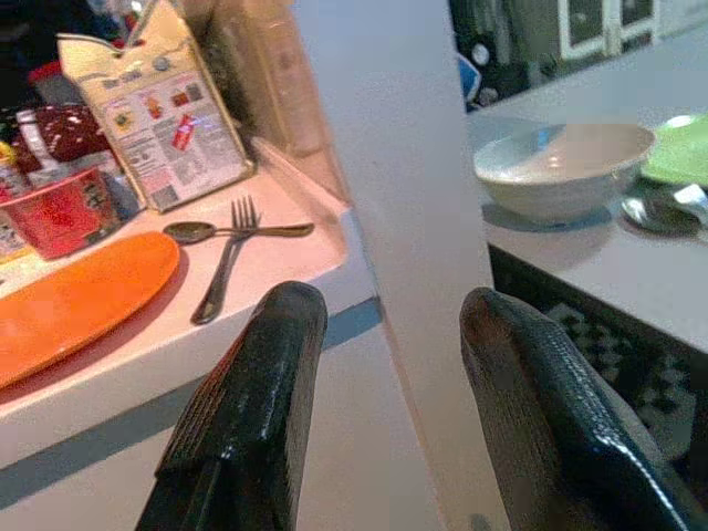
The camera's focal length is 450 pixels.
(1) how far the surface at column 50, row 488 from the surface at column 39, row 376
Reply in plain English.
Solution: It comes to 3.2 in.
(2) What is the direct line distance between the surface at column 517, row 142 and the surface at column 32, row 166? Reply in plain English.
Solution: That's roughly 23.1 in.
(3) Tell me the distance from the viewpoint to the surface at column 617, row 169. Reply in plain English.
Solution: About 13.6 in.
